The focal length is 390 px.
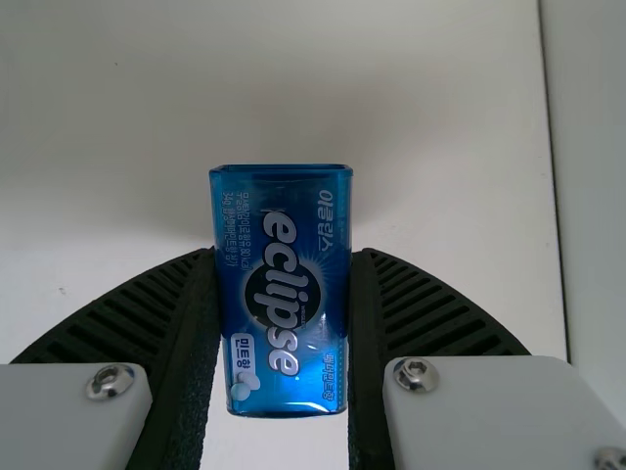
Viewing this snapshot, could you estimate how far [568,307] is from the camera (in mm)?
185

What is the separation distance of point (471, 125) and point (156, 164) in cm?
13.4

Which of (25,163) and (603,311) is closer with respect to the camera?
(25,163)

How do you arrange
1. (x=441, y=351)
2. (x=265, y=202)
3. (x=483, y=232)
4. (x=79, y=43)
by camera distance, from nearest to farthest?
1. (x=441, y=351)
2. (x=265, y=202)
3. (x=79, y=43)
4. (x=483, y=232)

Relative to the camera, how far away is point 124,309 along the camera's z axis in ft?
0.28

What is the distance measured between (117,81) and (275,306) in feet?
0.36

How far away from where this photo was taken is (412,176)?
0.17 m

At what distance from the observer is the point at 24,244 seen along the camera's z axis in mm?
150

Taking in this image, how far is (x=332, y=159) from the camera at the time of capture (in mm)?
161

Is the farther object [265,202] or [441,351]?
[265,202]

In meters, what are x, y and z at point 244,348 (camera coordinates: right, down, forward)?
(-0.020, 0.032, 0.108)

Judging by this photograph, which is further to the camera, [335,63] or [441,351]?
[335,63]

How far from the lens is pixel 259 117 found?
155 mm

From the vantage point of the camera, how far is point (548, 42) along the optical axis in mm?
165

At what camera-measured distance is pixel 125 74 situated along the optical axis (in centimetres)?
14.7

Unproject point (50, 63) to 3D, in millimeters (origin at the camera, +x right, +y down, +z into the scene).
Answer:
(-99, -65, 143)

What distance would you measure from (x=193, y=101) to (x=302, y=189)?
80 millimetres

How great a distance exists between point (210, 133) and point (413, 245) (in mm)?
98

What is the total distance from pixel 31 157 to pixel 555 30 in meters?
0.22

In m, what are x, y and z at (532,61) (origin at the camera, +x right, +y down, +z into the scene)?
(0.095, -0.076, 0.166)

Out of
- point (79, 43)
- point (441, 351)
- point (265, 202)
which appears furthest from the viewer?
point (79, 43)

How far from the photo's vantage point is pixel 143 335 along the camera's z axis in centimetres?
7.9

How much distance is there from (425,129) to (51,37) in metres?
0.15
